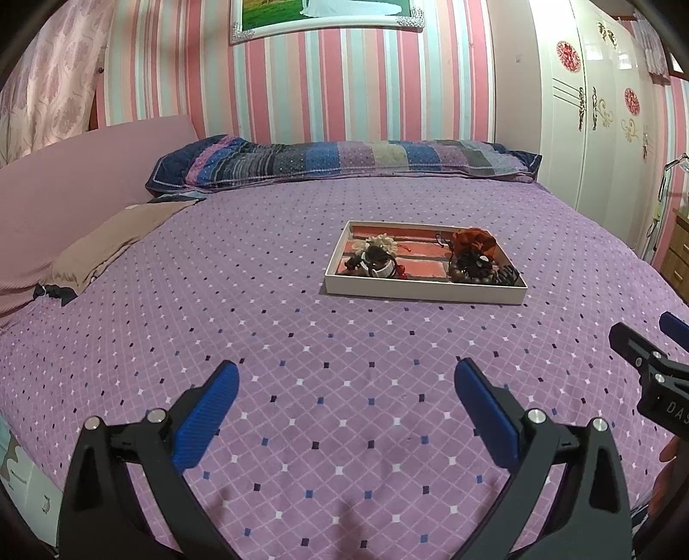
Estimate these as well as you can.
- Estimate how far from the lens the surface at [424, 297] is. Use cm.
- It's 39 centimeters away.
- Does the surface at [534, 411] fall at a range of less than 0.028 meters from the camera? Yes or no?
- No
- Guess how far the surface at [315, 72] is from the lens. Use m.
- The camera is 1.38 meters from the surface at [315, 72].
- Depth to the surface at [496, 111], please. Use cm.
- Looks like 141 centimeters.
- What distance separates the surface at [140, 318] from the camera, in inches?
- Depth: 15 inches.
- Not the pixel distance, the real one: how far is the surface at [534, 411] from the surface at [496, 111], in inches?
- Around 85 inches, point to point.
